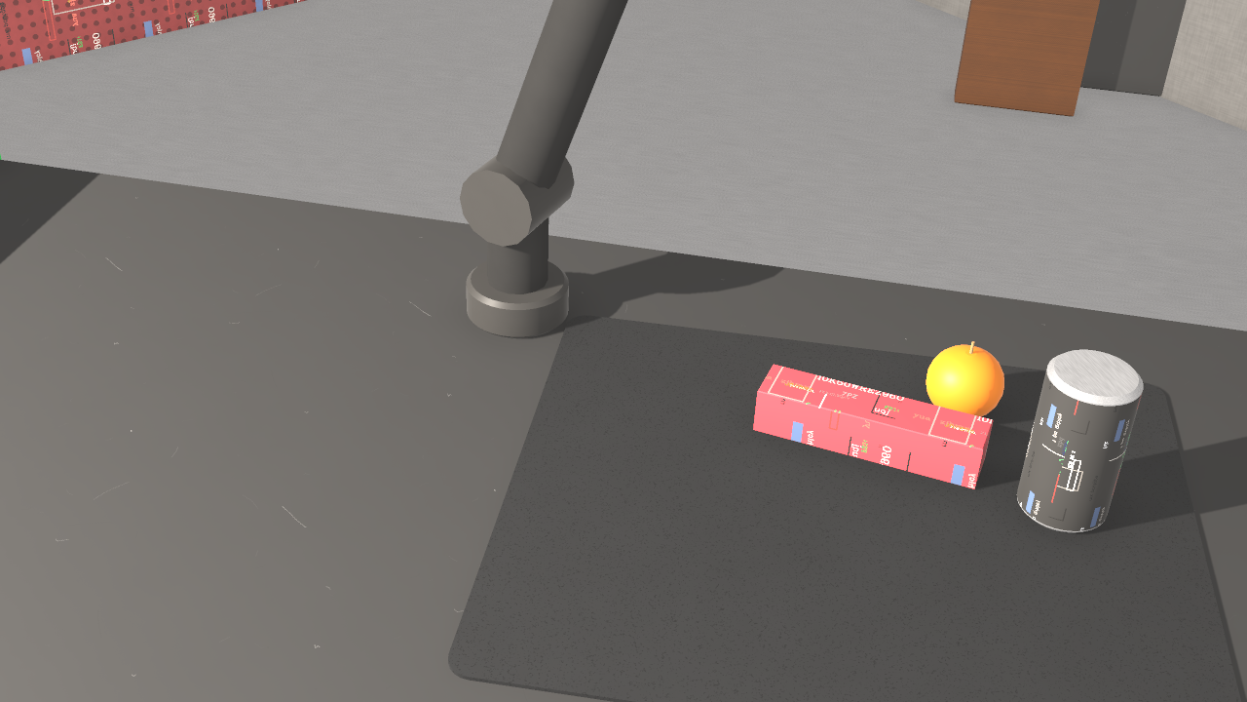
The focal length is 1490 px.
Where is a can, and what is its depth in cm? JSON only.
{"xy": [1078, 440], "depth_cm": 103.9}
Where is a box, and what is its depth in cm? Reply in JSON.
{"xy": [873, 425], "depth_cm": 113.0}
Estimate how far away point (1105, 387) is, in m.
1.029
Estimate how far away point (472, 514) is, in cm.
108.3
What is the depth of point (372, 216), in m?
1.444
